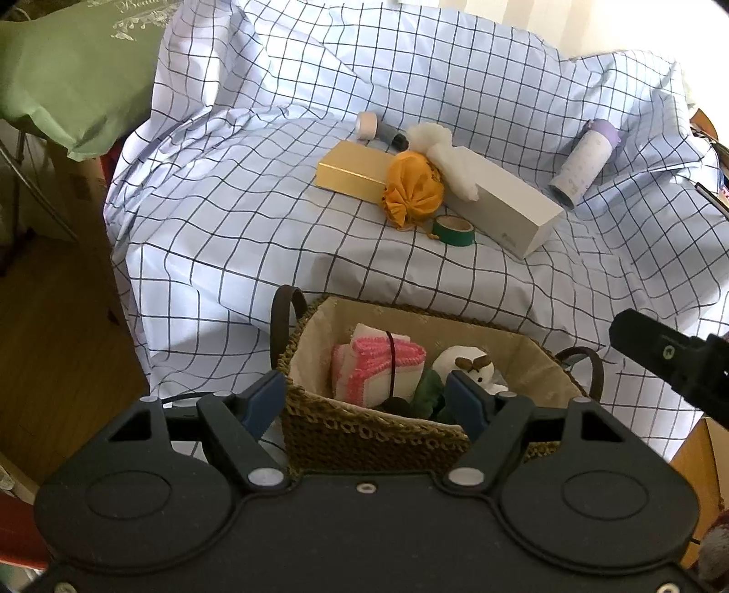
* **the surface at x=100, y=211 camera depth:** 17 inches
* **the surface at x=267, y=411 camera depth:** 4 inches
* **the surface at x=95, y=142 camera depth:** 10 inches
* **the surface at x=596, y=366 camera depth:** 9 inches
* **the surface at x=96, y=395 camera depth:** 27 inches
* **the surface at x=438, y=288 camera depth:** 12 inches
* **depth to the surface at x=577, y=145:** 18 inches
